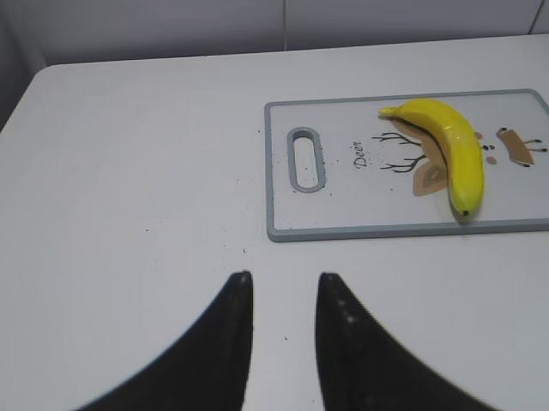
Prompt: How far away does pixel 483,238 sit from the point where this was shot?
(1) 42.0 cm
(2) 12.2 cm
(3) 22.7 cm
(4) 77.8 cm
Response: (1) 42.0 cm

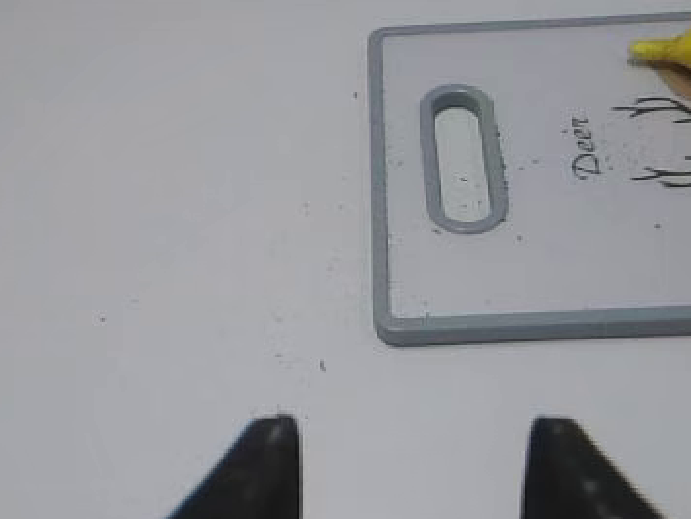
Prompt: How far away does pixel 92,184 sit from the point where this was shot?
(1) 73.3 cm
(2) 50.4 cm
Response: (2) 50.4 cm

